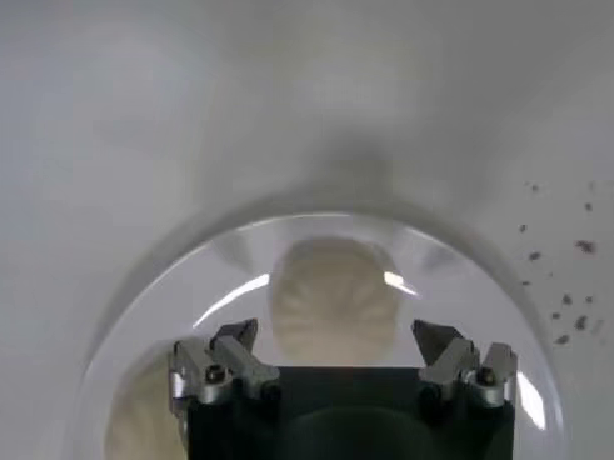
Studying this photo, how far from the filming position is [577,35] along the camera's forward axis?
0.992 feet

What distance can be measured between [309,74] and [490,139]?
14.0 cm

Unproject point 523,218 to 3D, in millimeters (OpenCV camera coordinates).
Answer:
(159, -9, 296)

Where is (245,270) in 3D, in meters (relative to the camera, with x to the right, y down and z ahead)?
(-0.040, 0.027, 0.269)

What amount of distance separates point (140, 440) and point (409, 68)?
1.027 feet

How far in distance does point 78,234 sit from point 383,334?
219mm

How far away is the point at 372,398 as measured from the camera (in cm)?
14.7

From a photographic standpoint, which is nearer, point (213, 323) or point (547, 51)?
point (213, 323)

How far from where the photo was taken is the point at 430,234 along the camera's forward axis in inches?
11.47

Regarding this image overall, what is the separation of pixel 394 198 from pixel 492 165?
3.03 inches

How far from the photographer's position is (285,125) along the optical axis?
290 millimetres

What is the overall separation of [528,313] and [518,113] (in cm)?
14.8

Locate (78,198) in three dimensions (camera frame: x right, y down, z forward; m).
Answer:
(-0.155, -0.022, 0.280)

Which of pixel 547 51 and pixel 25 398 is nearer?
pixel 25 398

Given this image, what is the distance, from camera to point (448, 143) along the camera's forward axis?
0.295m

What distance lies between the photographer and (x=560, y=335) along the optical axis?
0.295 m

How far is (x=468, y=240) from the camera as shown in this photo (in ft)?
0.961

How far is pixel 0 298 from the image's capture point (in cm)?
27.5

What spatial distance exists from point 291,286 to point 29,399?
18.9 centimetres

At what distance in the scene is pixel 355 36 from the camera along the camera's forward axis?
29.4 cm
